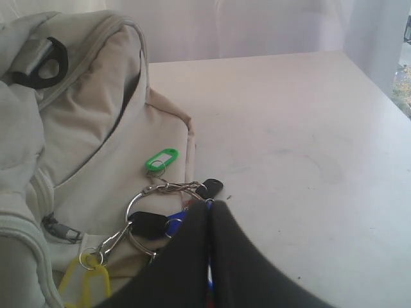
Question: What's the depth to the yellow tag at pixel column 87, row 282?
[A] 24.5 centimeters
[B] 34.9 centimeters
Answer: [A] 24.5 centimeters

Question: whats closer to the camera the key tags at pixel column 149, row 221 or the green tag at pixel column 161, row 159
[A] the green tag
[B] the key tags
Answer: [B] the key tags

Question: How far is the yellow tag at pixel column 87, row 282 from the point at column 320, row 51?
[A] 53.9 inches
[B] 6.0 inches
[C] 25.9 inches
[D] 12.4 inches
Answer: [C] 25.9 inches

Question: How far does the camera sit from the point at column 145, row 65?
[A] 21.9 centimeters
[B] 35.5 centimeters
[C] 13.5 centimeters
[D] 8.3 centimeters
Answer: [B] 35.5 centimeters

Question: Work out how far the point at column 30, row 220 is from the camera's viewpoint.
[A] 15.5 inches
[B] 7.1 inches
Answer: [B] 7.1 inches

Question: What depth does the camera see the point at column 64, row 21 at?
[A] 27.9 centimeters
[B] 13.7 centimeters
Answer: [A] 27.9 centimeters

